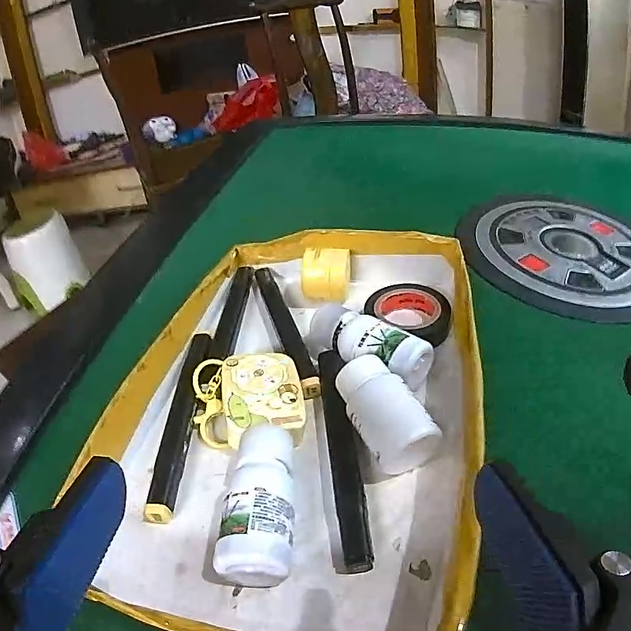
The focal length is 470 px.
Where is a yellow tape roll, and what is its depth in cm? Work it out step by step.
Pixel: (327, 272)
Endpoints: (299, 275), (351, 275)
Size in the image = 351 - 299 = 52 px
Real size ~ 3.8 cm
Depth = focal length * real size / size in the image = 470 * 3.8 / 52 = 34.3 cm
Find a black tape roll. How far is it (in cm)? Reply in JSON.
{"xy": [408, 308], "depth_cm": 33.1}
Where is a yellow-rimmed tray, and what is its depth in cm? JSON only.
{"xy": [474, 415], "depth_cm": 21.0}
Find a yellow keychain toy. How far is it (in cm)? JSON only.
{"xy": [265, 396], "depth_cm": 26.5}
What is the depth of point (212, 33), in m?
2.055
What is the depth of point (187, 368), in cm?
30.1
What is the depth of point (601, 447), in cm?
23.2
